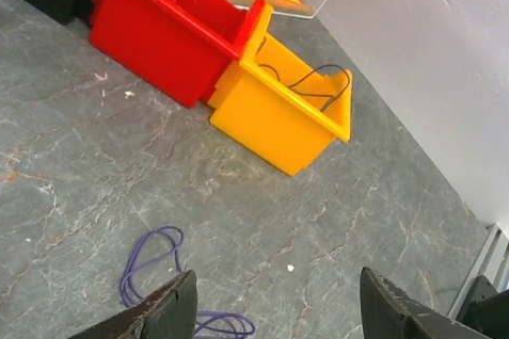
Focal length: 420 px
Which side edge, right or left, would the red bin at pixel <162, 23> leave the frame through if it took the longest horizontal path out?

right

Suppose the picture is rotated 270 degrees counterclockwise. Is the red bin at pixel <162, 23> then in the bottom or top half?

top

